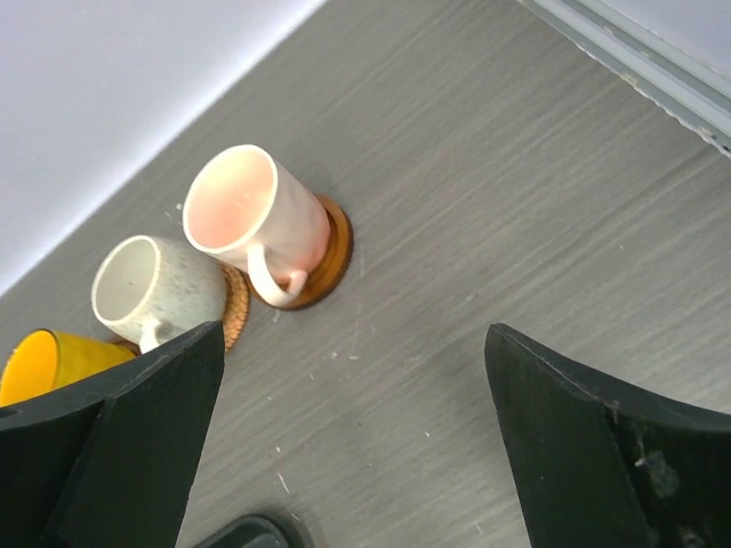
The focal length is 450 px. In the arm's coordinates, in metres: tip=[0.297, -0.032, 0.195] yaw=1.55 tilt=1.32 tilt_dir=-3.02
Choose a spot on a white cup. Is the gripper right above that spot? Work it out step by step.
White cup: pixel (272, 208)
Spot straight below the gripper: (483, 403)
Error right in the image ~ -0.106 m
Error up in the image ~ 0.123 m
Image right, in the arm's axes = (cos(yaw), sin(yaw)) = (cos(1.55), sin(1.55)) = (0.021, 1.000)
Image up, in the arm's axes = (-sin(yaw), cos(yaw)) = (-1.000, 0.021)
Move = error right * image right + error up * image up = -0.106 * (0.021, 1.000) + 0.123 * (-1.000, 0.021) = (-0.125, -0.103) m
New position = tip + move = (0.297, -0.032) + (-0.125, -0.103) = (0.172, -0.135) m
Length of the move = sqrt((-0.125)**2 + (-0.103)**2) = 0.162 m
Lined up (within 0.02 m)? 0.162 >= 0.02, so no
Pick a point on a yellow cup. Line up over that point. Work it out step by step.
Yellow cup: pixel (49, 360)
Spot straight below the gripper: (483, 403)
Error right in the image ~ -0.367 m
Error up in the image ~ 0.049 m
Image right, in the arm's axes = (cos(yaw), sin(yaw)) = (cos(1.55), sin(1.55)) = (0.021, 1.000)
Image up, in the arm's axes = (-sin(yaw), cos(yaw)) = (-1.000, 0.021)
Move = error right * image right + error up * image up = -0.367 * (0.021, 1.000) + 0.049 * (-1.000, 0.021) = (-0.057, -0.366) m
New position = tip + move = (0.297, -0.032) + (-0.057, -0.366) = (0.240, -0.398) m
Length of the move = sqrt((-0.057)**2 + (-0.366)**2) = 0.370 m
Lined up before the move (within 0.02 m)? 0.370 >= 0.02, so no
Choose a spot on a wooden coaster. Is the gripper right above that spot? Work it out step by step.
Wooden coaster: pixel (326, 276)
Spot straight below the gripper: (483, 403)
Error right in the image ~ -0.113 m
Error up in the image ~ 0.106 m
Image right, in the arm's axes = (cos(yaw), sin(yaw)) = (cos(1.55), sin(1.55)) = (0.021, 1.000)
Image up, in the arm's axes = (-sin(yaw), cos(yaw)) = (-1.000, 0.021)
Move = error right * image right + error up * image up = -0.113 * (0.021, 1.000) + 0.106 * (-1.000, 0.021) = (-0.108, -0.111) m
New position = tip + move = (0.297, -0.032) + (-0.108, -0.111) = (0.189, -0.143) m
Length of the move = sqrt((-0.108)**2 + (-0.111)**2) = 0.155 m
Lined up (within 0.02 m)? 0.155 >= 0.02, so no
